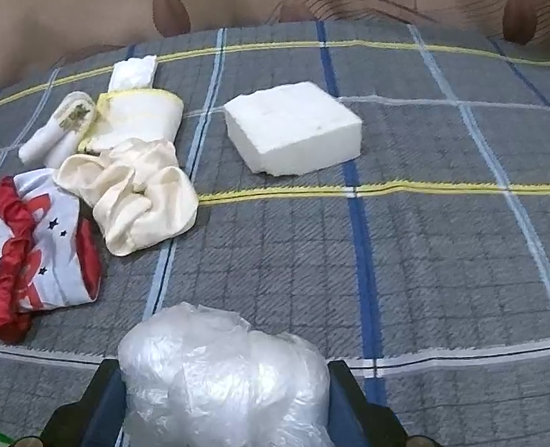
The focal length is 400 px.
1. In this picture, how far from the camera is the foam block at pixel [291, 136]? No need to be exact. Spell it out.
Two hundred thirty-four millimetres
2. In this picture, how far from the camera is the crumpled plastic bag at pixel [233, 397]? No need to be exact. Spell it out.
Ninety-three millimetres
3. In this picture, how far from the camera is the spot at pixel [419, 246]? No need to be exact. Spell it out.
Two hundred one millimetres
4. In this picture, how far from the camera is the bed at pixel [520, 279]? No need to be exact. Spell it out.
One hundred seventy-nine millimetres
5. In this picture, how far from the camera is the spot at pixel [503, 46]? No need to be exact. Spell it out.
Three hundred eighty-nine millimetres
